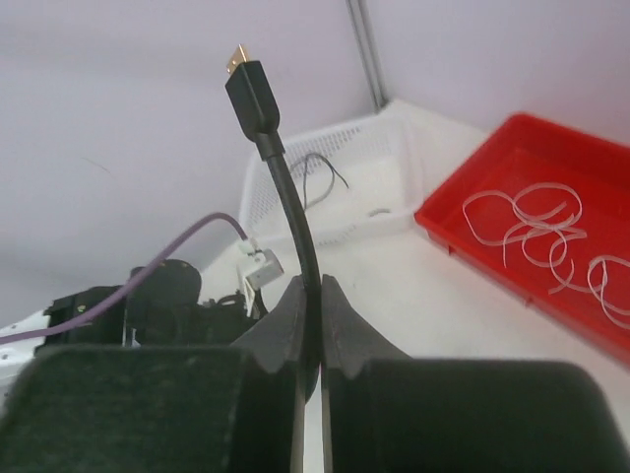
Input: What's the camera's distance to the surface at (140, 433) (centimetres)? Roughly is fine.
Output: 3 cm
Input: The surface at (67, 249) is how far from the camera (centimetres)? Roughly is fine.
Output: 70 cm
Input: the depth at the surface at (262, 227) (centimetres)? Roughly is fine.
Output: 83 cm
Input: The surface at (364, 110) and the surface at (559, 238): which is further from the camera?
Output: the surface at (364, 110)
